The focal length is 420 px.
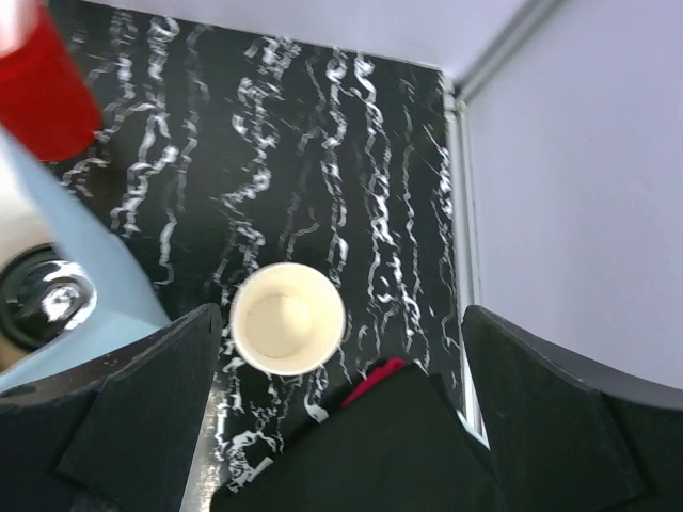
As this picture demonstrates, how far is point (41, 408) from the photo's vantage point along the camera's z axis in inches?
2.48

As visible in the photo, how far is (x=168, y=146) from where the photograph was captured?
0.477 metres

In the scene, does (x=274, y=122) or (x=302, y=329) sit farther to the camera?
(x=274, y=122)

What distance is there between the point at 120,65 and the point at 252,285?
342 mm

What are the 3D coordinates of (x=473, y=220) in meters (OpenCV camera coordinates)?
(0.173, -0.055, 0.565)

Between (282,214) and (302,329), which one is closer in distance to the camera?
(302,329)

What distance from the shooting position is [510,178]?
0.522 meters

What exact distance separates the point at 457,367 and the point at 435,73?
1.358 ft

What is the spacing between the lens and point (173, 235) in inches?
17.97

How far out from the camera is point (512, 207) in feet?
1.686

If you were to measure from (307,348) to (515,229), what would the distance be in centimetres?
29.9

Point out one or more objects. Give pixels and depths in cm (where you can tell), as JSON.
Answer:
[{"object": "bag", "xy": [101, 272]}, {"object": "shiny black lid", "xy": [43, 302], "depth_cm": 30.1}, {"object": "black cloth", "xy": [363, 448], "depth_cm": 40.4}]

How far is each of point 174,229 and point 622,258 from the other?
44.5 cm

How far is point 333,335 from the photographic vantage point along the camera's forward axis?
1.122 feet

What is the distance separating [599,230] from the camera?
0.393m

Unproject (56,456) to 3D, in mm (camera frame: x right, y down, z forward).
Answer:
(-46, 31, 65)

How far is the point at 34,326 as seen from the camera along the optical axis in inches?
11.67

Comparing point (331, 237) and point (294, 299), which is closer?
point (294, 299)
